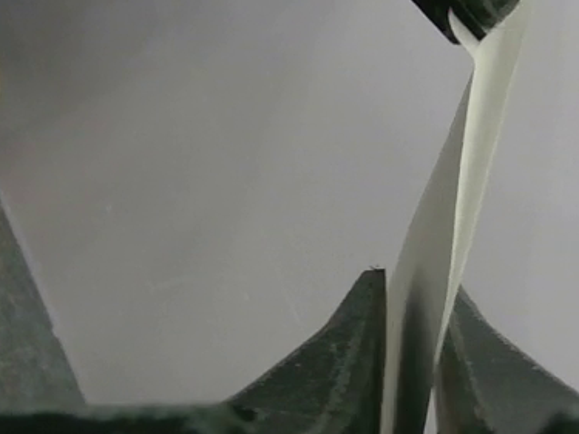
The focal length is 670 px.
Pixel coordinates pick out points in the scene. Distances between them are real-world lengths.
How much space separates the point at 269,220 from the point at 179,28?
0.21m

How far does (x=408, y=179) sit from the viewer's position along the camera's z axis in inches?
25.62

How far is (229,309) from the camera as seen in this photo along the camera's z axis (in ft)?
2.30

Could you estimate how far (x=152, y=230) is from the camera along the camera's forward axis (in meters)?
0.72

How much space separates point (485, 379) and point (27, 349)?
2.194ft

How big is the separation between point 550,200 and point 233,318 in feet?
1.11

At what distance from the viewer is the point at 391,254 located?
25.88 inches

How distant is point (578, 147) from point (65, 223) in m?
0.53

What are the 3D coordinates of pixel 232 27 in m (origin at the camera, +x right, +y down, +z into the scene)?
(-0.054, -0.192, 0.691)

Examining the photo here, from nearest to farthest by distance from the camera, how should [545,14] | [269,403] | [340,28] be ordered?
1. [269,403]
2. [545,14]
3. [340,28]

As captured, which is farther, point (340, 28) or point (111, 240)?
point (111, 240)

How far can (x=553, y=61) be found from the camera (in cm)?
61.1

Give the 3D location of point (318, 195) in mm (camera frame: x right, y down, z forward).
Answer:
(32, -22, 674)

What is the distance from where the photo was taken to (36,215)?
29.41 inches

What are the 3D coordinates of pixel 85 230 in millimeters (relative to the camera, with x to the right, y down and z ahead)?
(-204, 14, 735)

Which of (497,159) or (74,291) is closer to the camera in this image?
(497,159)

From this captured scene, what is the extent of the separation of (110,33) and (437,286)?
0.67m

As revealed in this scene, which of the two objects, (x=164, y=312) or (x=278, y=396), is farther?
(x=164, y=312)

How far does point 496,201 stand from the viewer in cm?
62.8

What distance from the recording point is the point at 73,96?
73.5 centimetres

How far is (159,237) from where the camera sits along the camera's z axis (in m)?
0.72

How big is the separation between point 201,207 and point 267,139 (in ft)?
0.32

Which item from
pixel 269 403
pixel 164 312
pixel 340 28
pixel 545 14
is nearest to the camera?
pixel 269 403
